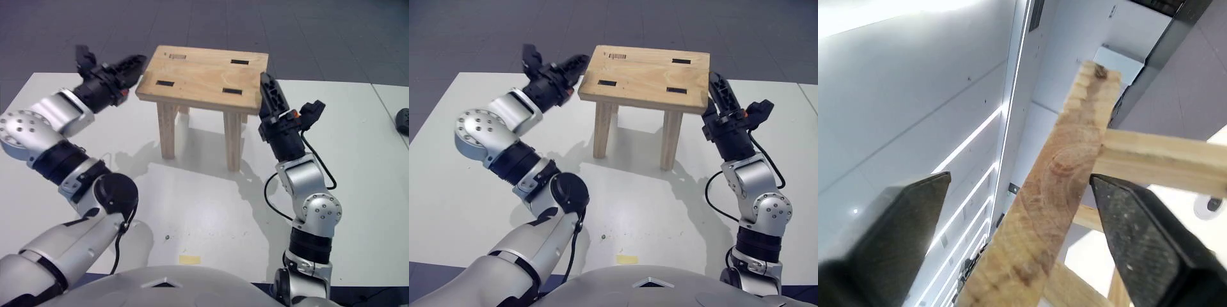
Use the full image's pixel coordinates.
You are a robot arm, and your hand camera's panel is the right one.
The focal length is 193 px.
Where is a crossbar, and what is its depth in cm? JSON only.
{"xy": [1164, 160], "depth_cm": 12.0}
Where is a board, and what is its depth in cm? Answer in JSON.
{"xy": [1054, 191], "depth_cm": 9.5}
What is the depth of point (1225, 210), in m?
0.27
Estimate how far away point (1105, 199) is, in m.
0.08
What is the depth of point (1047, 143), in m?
0.11
